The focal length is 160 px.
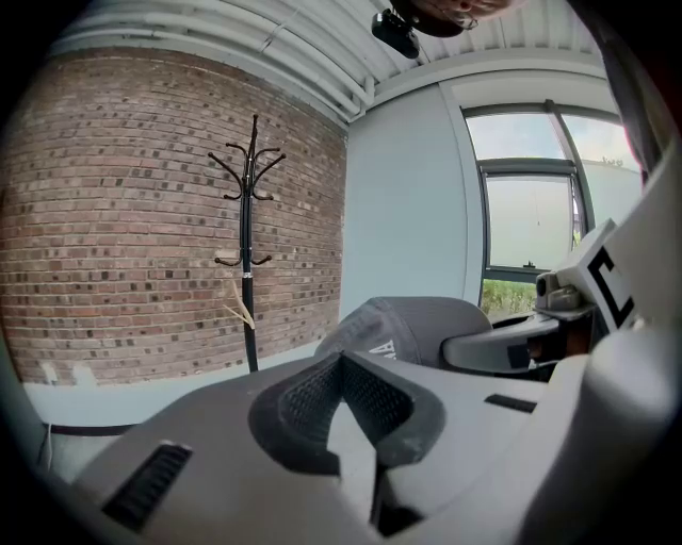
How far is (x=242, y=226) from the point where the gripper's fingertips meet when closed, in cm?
76.1

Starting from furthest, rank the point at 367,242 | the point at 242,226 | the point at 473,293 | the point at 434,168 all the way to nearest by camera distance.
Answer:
the point at 367,242, the point at 434,168, the point at 473,293, the point at 242,226

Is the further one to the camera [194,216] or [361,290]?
[361,290]

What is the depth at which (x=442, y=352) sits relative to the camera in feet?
0.393

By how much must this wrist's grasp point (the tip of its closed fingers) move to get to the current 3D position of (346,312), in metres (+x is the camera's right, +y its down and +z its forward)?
(0.055, 0.348, 1.475)

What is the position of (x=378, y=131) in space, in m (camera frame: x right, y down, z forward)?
(0.379, -1.405, 1.276)

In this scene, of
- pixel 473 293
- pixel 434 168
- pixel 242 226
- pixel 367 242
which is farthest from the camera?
pixel 367 242

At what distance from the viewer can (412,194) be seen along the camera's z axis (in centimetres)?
112.8

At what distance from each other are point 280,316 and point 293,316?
11.4cm

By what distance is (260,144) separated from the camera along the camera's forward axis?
2.900 feet

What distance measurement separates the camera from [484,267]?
942 millimetres

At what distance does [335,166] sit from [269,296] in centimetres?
134.5

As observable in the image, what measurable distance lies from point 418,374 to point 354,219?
1539 mm

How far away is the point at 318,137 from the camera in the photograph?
1.233 metres

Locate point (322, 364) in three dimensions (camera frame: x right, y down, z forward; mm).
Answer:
(-11, 58, 92)

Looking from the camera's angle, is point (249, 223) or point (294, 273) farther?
point (294, 273)

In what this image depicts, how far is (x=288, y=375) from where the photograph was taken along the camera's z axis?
7.7cm

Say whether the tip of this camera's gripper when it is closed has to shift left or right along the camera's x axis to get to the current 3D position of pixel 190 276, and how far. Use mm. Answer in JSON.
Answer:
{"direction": "left", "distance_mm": 833}

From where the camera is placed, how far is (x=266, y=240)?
1026 mm

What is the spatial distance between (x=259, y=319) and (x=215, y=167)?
3.343ft

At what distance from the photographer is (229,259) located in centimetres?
85.8

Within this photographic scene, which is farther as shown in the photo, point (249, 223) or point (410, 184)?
point (410, 184)

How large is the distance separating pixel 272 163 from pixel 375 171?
1040mm

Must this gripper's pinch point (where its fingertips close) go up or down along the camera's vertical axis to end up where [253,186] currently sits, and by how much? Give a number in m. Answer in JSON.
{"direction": "up", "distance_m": 0.461}

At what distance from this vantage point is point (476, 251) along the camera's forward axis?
833 mm

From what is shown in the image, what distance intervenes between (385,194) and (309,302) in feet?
3.735

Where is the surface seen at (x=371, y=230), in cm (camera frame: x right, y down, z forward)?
(27.2, -37.3, 138.6)
